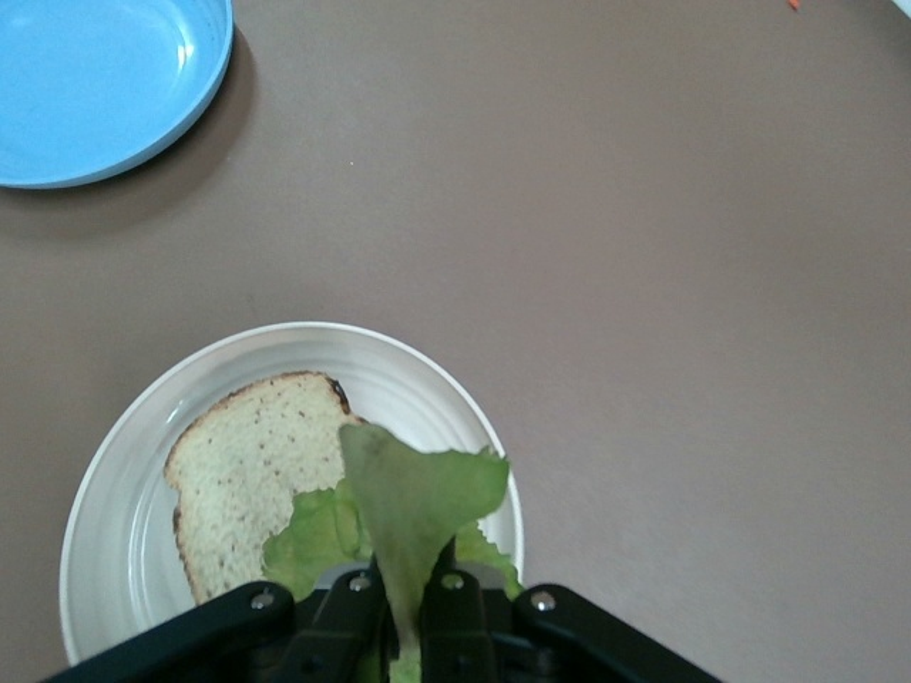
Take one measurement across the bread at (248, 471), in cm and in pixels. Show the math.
Actual span: about 10.1 cm
Opposite edges: (181, 557), (325, 375)
Span in pixels = sqrt((325 - 181)^2 + (557 - 375)^2) = 232 px
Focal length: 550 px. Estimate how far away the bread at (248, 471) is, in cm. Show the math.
Distance from the camera = focal length * actual span / span in pixels = 550 * 10.1 / 232 = 23.9 cm
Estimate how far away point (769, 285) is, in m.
0.30
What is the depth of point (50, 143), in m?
0.31
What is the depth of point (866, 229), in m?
0.32
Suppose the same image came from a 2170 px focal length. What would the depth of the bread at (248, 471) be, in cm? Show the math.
Distance from the camera = focal length * actual span / span in pixels = 2170 * 10.1 / 232 = 94.5 cm
